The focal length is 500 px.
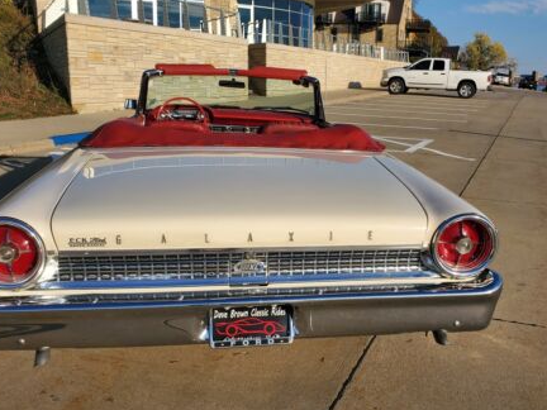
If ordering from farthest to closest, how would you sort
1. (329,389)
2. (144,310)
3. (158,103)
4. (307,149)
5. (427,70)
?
(427,70), (158,103), (307,149), (329,389), (144,310)

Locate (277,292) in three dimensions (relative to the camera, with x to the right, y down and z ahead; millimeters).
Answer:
(21, 351, 2021)

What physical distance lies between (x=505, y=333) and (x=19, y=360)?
8.61ft

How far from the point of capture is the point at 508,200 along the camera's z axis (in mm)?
5745

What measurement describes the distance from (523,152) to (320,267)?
8744mm

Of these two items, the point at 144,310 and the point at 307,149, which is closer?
the point at 144,310

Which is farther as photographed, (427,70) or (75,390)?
(427,70)

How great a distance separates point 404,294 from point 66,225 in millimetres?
1325

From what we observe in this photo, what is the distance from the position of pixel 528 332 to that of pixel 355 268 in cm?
147

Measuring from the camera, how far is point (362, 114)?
1556 centimetres

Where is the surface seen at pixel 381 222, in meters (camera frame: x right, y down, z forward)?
(0.43, 0.07, 1.99)

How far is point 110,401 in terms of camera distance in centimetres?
233

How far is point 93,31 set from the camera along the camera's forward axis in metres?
13.6

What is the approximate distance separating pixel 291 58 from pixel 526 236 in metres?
19.2

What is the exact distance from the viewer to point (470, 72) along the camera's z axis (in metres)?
24.7

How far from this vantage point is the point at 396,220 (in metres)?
2.00

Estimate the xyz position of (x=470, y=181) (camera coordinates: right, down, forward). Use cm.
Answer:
(270, -32, 668)

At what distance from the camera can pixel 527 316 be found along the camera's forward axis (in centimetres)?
301

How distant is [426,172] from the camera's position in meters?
7.10

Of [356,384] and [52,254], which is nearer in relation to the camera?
[52,254]

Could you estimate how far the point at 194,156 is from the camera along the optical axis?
271 centimetres

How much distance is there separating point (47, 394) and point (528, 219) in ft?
14.9

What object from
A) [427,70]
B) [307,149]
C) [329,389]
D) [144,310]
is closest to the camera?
[144,310]
